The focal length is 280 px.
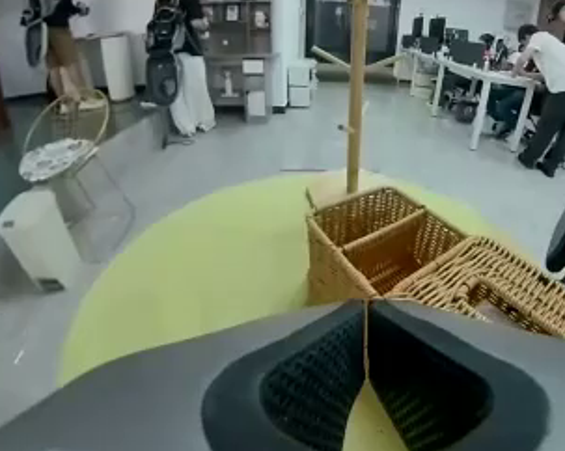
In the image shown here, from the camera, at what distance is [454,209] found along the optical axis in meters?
0.44

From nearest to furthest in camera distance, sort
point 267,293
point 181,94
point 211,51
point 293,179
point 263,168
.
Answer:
point 267,293 → point 293,179 → point 263,168 → point 181,94 → point 211,51

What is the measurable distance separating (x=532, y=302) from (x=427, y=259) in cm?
14.5

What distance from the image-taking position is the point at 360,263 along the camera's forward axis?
0.30m

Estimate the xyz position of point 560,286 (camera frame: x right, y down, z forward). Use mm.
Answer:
(232, 68, 173)

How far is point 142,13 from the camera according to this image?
8.717ft

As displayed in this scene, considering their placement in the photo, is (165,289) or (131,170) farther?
(131,170)

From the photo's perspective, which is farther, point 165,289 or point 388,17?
point 388,17

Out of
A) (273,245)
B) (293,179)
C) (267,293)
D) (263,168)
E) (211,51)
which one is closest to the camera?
(267,293)

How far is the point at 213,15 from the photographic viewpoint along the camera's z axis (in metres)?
2.57

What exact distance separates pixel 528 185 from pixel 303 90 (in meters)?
2.74

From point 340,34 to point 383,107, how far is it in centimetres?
221.4

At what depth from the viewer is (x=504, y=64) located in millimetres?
2467

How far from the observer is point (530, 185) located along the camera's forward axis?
168.2cm

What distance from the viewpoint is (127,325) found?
32.6 cm

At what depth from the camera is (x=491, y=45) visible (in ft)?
8.70

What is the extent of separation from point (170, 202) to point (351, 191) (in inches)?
64.43

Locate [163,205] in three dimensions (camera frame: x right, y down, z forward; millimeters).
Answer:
(-765, -106, 1847)

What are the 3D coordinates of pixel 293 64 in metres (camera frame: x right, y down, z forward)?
(0.057, -1.982, 3.171)

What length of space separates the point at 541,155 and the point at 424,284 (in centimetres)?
273.0

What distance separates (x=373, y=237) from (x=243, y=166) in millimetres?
2015

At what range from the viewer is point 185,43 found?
216.2cm

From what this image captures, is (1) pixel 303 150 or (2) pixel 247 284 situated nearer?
(2) pixel 247 284
